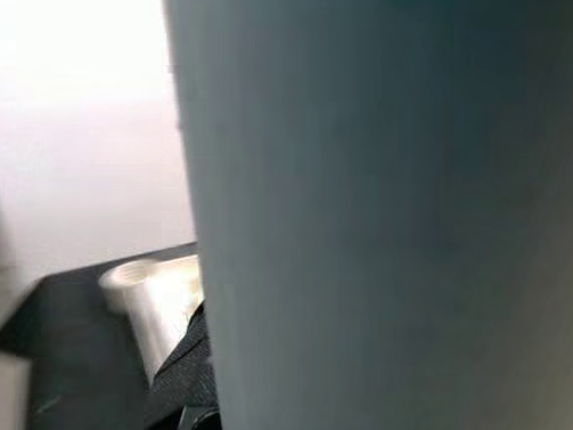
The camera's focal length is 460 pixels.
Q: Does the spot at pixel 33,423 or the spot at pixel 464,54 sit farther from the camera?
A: The spot at pixel 33,423
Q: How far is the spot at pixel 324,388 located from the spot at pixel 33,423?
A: About 16 inches
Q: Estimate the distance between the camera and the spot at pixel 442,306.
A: About 2 inches
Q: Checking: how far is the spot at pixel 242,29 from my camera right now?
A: About 2 inches
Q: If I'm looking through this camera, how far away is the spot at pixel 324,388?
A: About 2 inches
